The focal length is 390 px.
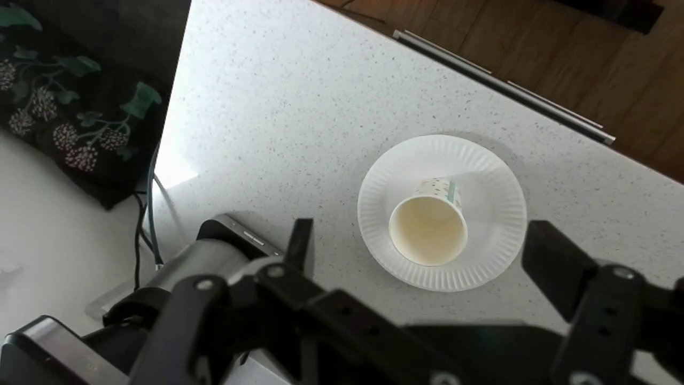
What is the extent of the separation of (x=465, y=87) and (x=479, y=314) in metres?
0.323

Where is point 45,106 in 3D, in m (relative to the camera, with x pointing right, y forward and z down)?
(-0.754, 0.986, -0.221)

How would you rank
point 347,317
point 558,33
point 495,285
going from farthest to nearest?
point 558,33, point 495,285, point 347,317

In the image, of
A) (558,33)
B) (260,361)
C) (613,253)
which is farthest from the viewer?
(558,33)

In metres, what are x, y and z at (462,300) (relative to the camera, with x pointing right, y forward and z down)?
(0.172, 0.574, 0.157)

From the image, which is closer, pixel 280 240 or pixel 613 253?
pixel 613 253

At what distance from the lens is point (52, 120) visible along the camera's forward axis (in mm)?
979

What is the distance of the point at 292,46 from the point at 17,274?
0.684 metres

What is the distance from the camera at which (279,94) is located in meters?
0.568

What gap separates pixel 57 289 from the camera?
752mm

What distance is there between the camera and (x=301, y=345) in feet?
0.323

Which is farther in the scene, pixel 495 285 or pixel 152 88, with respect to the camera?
pixel 152 88

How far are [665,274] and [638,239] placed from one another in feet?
0.175

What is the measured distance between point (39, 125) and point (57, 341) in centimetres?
82.7

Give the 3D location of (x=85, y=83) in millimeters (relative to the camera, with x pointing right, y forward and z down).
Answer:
(-680, 1029, -289)

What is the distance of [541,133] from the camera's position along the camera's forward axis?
47.0cm

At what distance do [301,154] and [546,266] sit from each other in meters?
0.471

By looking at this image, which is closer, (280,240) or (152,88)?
(280,240)

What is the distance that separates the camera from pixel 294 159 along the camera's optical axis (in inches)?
23.33

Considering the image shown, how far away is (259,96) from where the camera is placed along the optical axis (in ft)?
1.904

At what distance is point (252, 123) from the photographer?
1.963 feet

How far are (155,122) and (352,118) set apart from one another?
2.318 ft

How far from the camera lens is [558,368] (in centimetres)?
7.3
